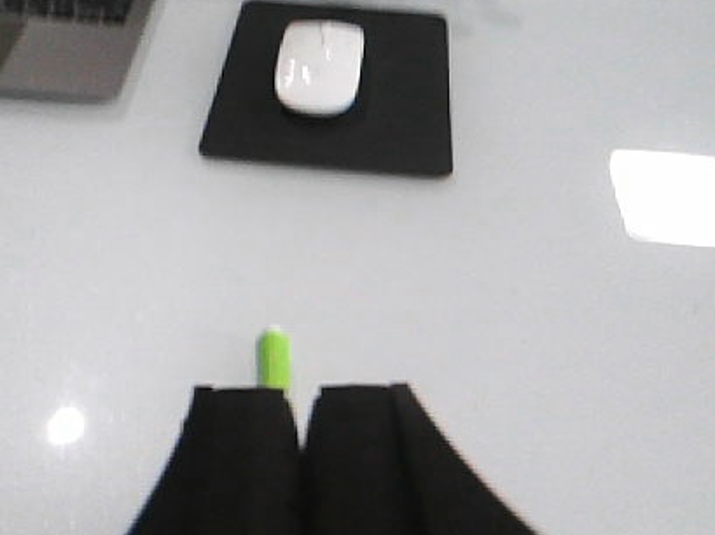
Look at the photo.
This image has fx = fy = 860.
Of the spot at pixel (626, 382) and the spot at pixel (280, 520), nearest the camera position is the spot at pixel (280, 520).
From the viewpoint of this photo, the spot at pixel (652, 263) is 51.4 cm away.
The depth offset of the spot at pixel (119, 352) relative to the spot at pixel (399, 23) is -22.6 cm.
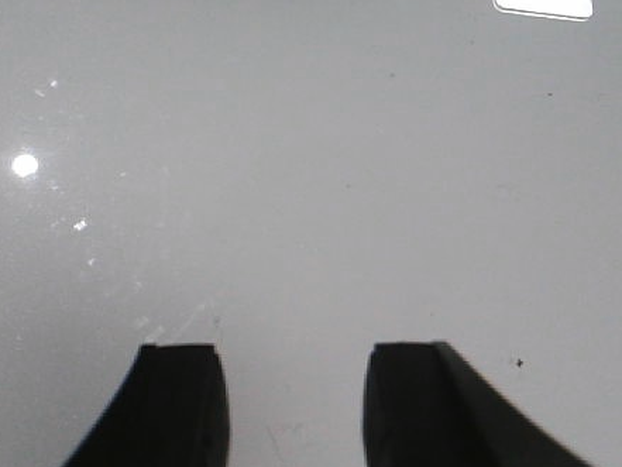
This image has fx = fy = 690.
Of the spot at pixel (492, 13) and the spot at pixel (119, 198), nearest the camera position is the spot at pixel (119, 198).
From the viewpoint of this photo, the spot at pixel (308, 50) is 41.8 cm away.
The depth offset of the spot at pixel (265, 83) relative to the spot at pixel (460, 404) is 30.6 cm.
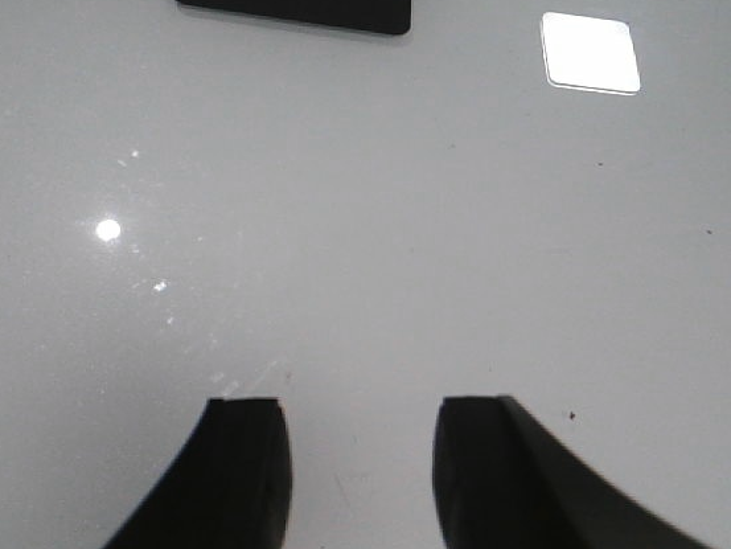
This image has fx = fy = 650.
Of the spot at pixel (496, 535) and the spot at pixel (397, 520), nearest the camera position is the spot at pixel (496, 535).
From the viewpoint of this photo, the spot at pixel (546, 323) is 37.1 cm away.
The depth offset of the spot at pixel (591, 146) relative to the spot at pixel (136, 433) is 12.8 cm.
